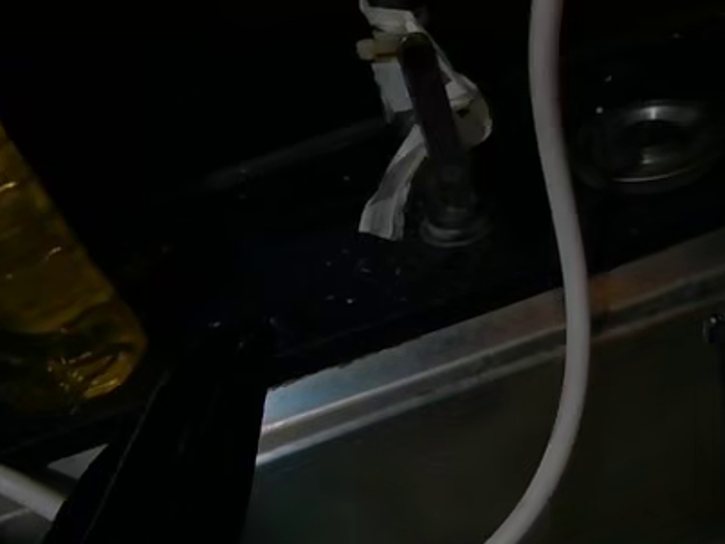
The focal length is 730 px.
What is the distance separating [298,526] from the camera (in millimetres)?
362

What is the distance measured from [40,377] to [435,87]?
9.58 inches

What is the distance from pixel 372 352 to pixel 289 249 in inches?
3.43

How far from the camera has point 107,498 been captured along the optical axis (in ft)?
0.233

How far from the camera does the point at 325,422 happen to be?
343 mm

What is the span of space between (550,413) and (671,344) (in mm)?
65

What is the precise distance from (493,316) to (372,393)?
2.63 inches

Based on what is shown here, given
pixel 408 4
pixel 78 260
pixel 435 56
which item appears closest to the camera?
pixel 435 56

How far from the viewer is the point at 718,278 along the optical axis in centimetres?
32.0

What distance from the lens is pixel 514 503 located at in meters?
0.367

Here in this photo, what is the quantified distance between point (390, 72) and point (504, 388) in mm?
153

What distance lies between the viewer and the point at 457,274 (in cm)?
34.8

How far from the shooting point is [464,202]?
0.291m

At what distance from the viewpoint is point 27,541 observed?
36.0 centimetres

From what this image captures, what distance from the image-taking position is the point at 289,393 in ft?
1.137

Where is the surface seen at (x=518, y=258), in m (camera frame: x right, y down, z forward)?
(0.075, -0.007, 0.341)

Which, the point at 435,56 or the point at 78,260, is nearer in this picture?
the point at 435,56

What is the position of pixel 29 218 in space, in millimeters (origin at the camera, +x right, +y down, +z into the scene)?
(-145, -24, 334)

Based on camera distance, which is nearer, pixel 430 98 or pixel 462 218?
pixel 430 98

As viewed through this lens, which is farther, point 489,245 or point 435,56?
point 489,245

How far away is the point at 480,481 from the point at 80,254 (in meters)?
0.218

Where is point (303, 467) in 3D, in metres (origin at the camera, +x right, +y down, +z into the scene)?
(-0.026, 0.090, 0.349)

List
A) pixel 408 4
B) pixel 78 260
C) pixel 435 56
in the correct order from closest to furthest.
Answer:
pixel 435 56
pixel 408 4
pixel 78 260
